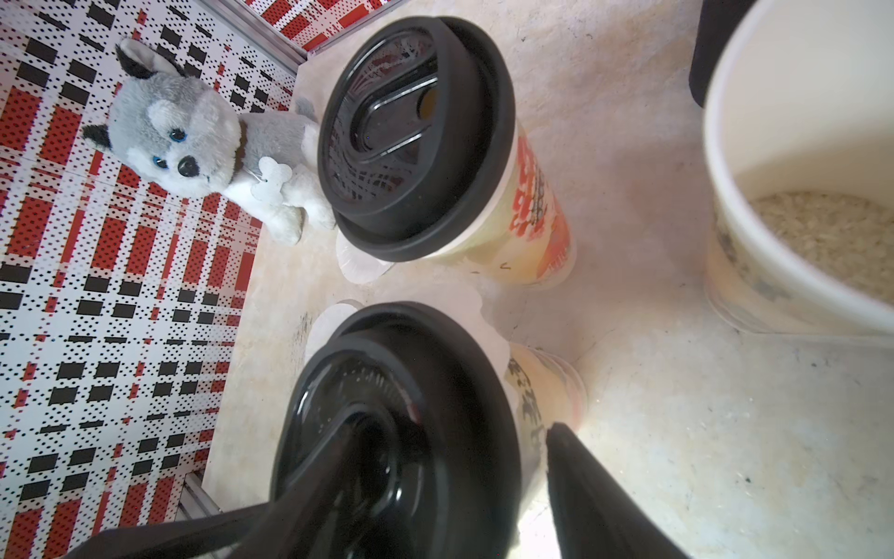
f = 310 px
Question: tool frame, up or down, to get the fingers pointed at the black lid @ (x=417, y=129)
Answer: up

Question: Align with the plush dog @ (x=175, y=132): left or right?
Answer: left

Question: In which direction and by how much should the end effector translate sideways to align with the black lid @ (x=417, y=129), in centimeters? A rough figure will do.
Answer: 1 cm left

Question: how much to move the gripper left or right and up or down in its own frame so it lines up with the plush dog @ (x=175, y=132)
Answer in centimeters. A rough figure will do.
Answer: 28 cm left, 7 cm up

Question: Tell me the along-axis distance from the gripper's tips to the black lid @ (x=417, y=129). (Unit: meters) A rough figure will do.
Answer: 0.04 m

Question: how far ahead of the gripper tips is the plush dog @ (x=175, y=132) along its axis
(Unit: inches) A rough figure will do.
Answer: 11 in

